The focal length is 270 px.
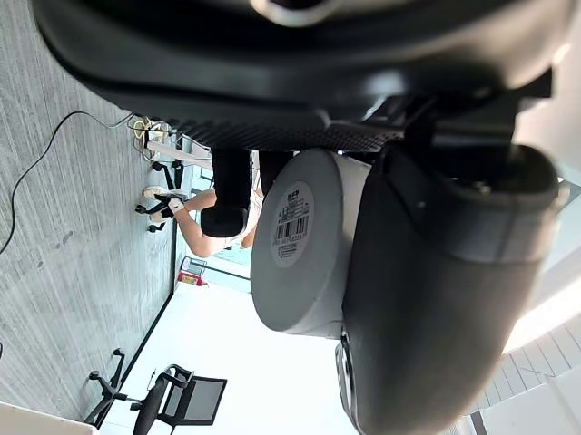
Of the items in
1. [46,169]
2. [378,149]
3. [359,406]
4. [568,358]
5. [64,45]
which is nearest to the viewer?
[64,45]

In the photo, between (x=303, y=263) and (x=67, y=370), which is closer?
(x=303, y=263)

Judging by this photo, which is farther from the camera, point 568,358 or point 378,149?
point 568,358

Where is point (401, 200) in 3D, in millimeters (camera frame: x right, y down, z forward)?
(19, -6, 51)

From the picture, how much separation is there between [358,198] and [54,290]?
1.715 meters

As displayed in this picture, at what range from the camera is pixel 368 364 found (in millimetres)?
62

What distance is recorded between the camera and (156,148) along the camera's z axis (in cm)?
167.5

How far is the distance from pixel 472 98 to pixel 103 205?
178.6 cm

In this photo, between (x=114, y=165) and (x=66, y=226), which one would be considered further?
(x=114, y=165)

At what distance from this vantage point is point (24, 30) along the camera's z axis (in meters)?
0.746

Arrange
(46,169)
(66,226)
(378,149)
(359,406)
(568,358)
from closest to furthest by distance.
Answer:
(359,406) < (378,149) < (46,169) < (66,226) < (568,358)

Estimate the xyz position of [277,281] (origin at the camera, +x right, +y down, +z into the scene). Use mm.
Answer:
(-9, 17, 90)

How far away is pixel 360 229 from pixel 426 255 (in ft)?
0.061

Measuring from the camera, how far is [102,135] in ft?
4.127

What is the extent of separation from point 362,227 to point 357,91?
2.9 centimetres

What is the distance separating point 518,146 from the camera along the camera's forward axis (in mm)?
50

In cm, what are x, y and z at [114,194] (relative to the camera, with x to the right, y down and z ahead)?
(-106.2, -20.7, 151.5)

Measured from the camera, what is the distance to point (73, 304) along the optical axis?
1.452 m

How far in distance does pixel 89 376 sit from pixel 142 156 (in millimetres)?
1602

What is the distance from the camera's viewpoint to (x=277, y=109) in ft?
0.166

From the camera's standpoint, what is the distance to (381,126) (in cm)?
6.2

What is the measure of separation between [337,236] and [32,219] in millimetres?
1414

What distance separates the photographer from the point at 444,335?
0.050 meters
